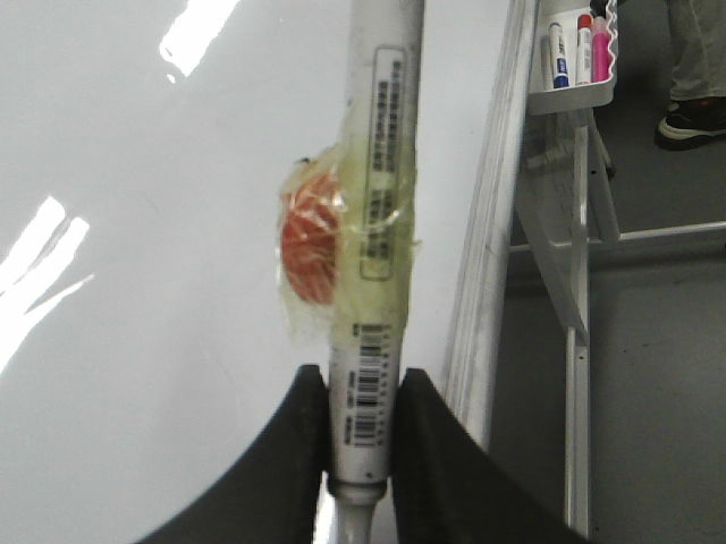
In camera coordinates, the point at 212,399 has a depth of 18.5 cm.
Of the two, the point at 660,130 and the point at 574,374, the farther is the point at 660,130.
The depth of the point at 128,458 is 16.8 cm.
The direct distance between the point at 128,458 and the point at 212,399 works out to 2.9 cm.
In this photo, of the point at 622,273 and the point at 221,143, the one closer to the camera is the point at 221,143.
